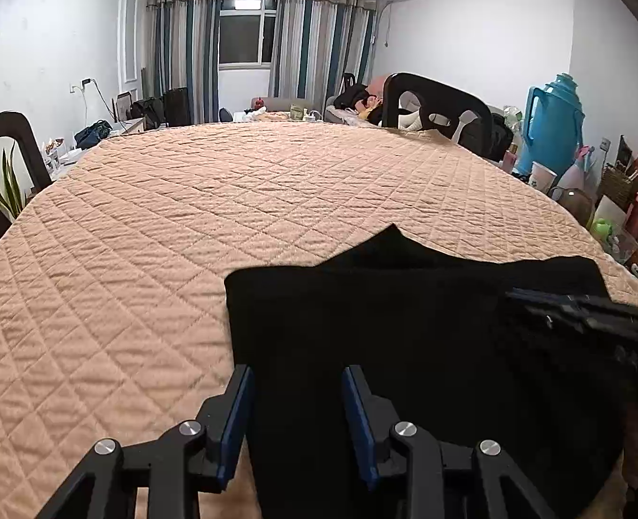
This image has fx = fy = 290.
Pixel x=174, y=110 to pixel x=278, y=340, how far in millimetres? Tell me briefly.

Close to 4034 mm.

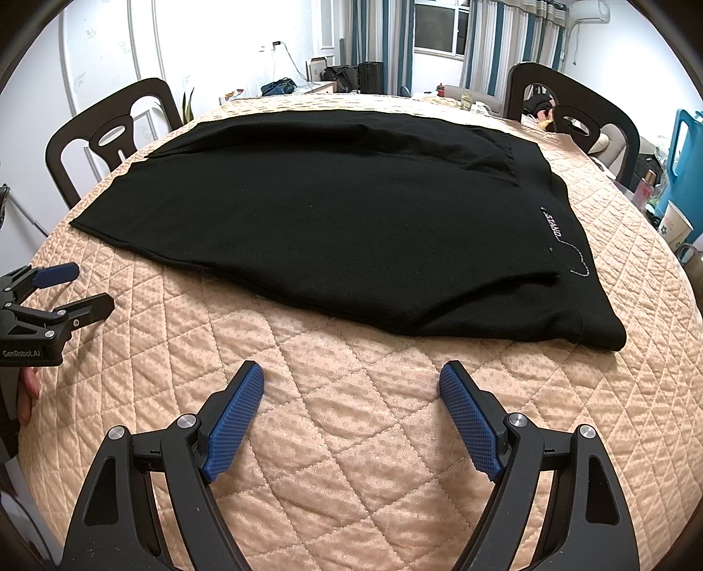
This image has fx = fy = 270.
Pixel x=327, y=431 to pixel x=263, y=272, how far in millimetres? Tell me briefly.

Close to 88 mm.

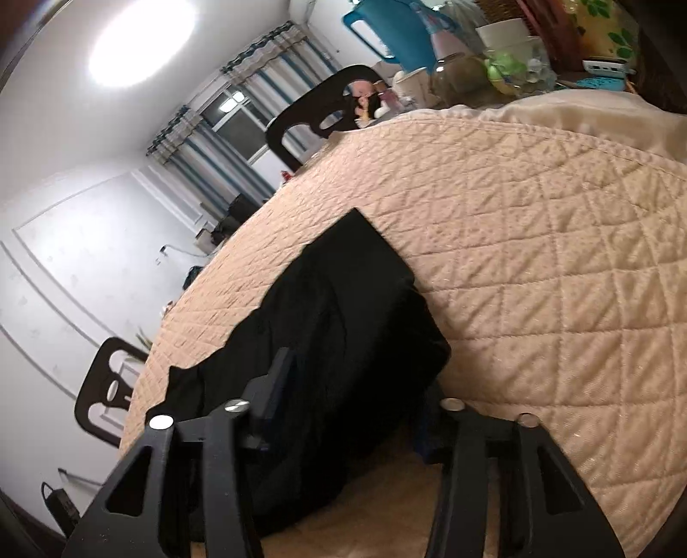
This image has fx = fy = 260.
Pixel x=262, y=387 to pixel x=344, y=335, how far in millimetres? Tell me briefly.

Close to 60 mm.

